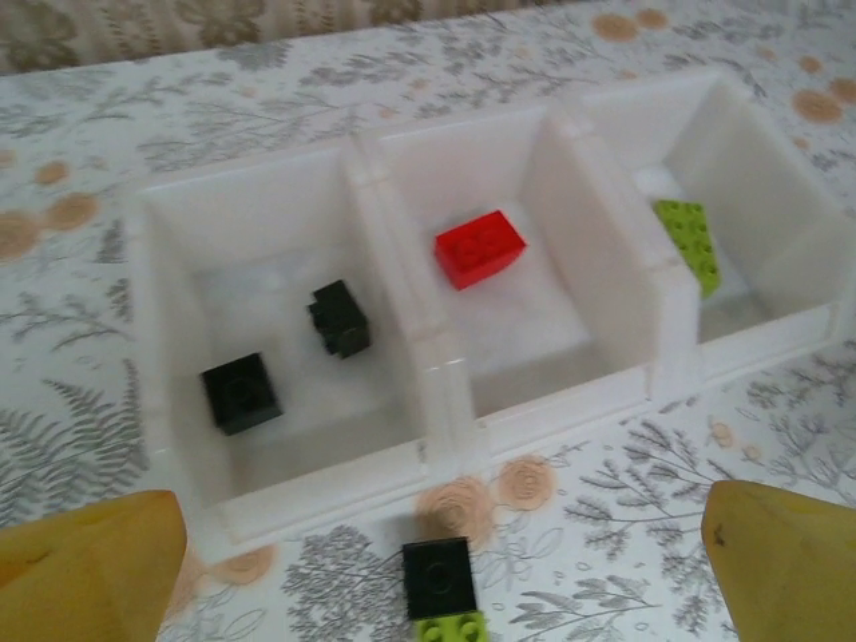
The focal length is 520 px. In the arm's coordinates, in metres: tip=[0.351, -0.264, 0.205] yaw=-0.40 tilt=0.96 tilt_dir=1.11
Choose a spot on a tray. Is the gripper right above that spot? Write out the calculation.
Tray: pixel (401, 314)
Spot straight below the gripper: (410, 572)
Error right in the picture ~ -0.008 m
Error up in the picture ~ 0.100 m
Picture right, in the arm's axes = (cos(yaw), sin(yaw)) = (cos(-0.40), sin(-0.40)) = (0.921, -0.389)
Picture up, in the arm's axes = (-sin(yaw), cos(yaw)) = (0.389, 0.921)
Move = error right * picture right + error up * picture up = -0.008 * (0.921, -0.389) + 0.100 * (0.389, 0.921) = (0.032, 0.095) m
Target = tip + move = (0.351, -0.264) + (0.032, 0.095) = (0.383, -0.169) m
Length of the move = sqrt(0.032**2 + 0.095**2) = 0.100 m
Lined up (within 0.02 m)? 0.100 >= 0.02, so no
